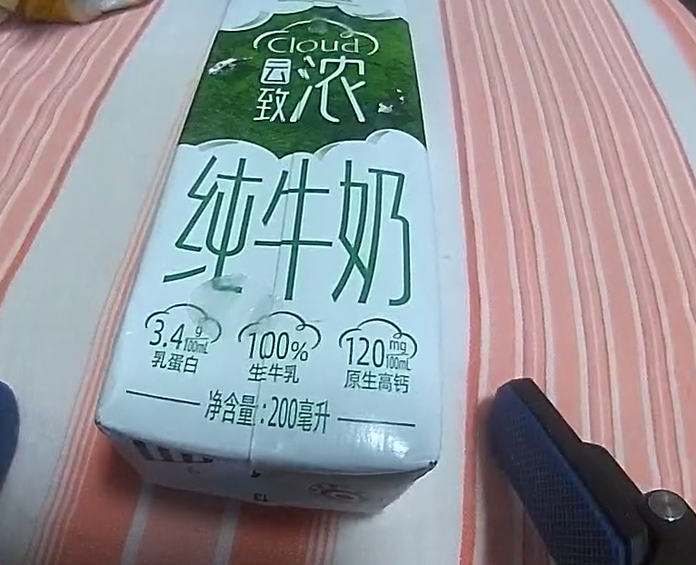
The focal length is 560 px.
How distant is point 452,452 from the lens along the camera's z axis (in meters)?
0.111

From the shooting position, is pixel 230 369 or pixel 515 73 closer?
pixel 230 369

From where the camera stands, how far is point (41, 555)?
0.288 ft

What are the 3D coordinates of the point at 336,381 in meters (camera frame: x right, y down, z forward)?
(-0.001, 0.014, 0.081)

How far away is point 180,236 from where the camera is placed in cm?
8.8

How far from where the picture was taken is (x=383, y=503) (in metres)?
0.094

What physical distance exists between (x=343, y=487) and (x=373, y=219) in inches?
1.72

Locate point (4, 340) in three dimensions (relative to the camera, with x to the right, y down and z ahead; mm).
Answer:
(-76, 15, 110)

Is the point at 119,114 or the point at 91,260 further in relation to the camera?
the point at 119,114

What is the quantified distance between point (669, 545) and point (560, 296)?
78mm

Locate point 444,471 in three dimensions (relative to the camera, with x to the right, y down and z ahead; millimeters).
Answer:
(21, 38, 109)

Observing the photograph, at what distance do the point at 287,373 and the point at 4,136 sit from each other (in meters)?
0.125

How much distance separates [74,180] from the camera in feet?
0.446

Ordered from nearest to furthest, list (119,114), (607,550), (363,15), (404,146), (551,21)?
1. (607,550)
2. (404,146)
3. (363,15)
4. (119,114)
5. (551,21)

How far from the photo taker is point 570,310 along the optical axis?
0.434 ft

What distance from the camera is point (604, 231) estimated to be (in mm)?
146

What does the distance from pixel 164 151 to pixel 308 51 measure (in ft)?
0.179

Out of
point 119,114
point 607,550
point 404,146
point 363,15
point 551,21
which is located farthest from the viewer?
point 551,21

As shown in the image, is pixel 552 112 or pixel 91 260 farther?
pixel 552 112

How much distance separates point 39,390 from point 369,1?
0.119 m

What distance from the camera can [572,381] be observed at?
122 millimetres

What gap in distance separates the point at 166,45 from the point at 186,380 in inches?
5.40

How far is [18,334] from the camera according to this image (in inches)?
4.37
